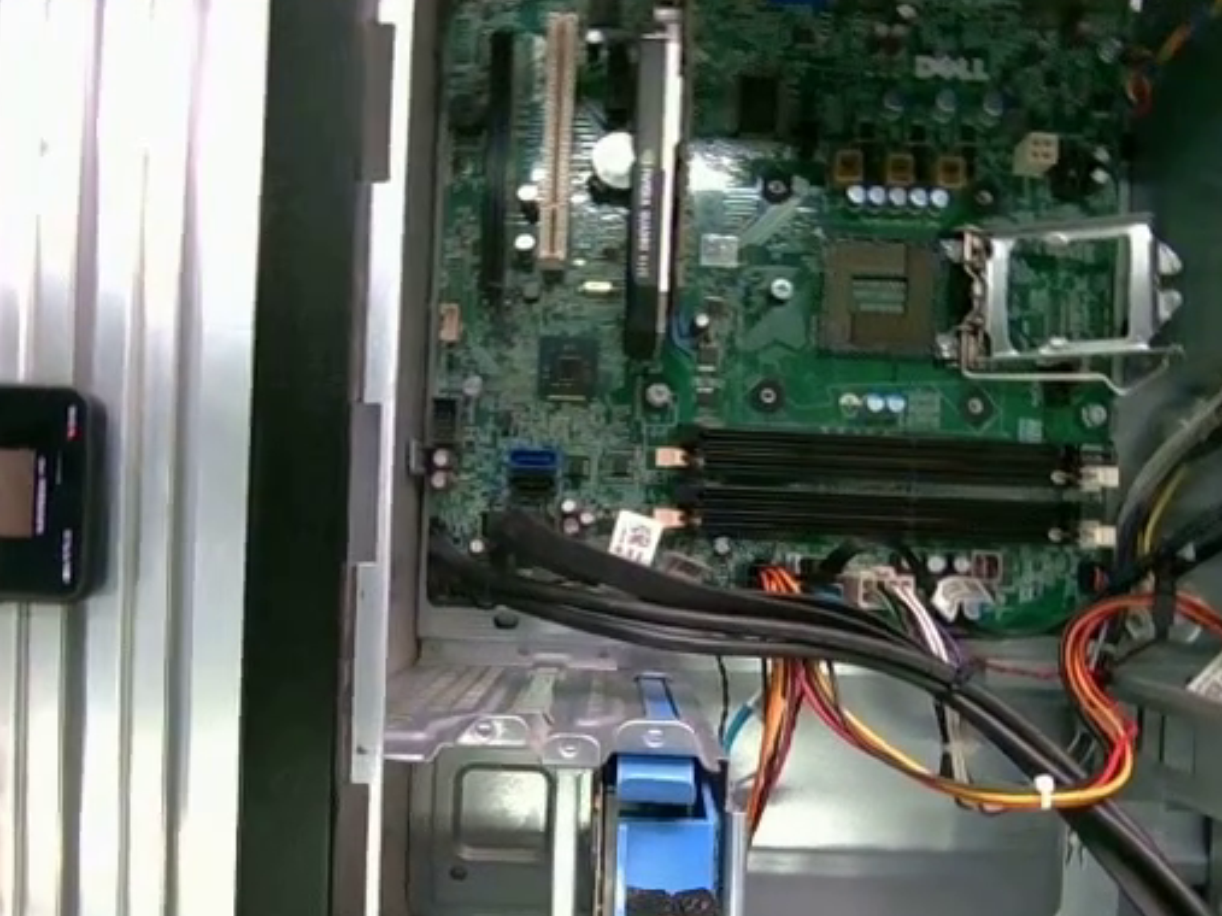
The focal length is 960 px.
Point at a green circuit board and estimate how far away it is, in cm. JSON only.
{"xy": [861, 119], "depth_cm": 34.0}
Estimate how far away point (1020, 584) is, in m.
0.34
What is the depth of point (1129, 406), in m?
0.35
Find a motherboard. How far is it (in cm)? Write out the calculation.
Location: (796, 276)
Edges: (439, 258), (1170, 303)
Size in the image = √((1170 − 439)² + (303 − 258)²) = 732 px
True size ≈ 24.9 cm
Depth = focal length × true size ÷ size in the image = 960 × 24.9 ÷ 732 = 32.7 cm
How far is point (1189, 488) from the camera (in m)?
0.35
